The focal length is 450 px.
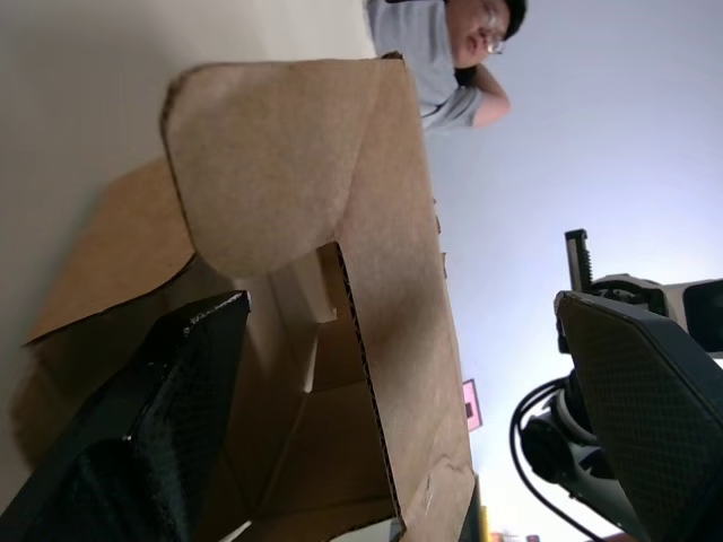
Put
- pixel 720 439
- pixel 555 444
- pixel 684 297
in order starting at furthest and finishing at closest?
pixel 555 444
pixel 684 297
pixel 720 439

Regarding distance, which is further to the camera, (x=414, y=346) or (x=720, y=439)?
(x=414, y=346)

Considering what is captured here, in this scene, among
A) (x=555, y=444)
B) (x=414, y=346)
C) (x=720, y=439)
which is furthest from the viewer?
(x=555, y=444)

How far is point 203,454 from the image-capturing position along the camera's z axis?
7.3 cm

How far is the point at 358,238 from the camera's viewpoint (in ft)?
0.252

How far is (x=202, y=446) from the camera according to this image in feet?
0.238

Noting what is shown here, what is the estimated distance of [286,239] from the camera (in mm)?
65

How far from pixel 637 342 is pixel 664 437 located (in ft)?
0.048

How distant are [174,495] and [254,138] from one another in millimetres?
53

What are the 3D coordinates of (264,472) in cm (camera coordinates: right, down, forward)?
(-2.8, 5.9, 12.7)

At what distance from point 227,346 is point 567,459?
396mm

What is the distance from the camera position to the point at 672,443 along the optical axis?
63 mm

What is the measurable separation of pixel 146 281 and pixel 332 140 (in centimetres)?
4.1

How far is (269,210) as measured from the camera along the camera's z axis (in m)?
0.062

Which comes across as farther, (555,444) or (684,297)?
(555,444)

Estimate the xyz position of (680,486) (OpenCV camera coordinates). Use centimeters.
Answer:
(4.5, 3.1, 6.2)

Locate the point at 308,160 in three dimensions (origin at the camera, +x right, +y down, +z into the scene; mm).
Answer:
(-8, -16, 66)

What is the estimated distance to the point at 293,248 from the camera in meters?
0.066

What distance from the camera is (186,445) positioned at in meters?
0.068

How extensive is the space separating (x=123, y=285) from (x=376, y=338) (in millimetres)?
46

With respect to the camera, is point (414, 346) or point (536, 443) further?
point (536, 443)

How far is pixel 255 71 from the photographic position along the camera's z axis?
0.058 m
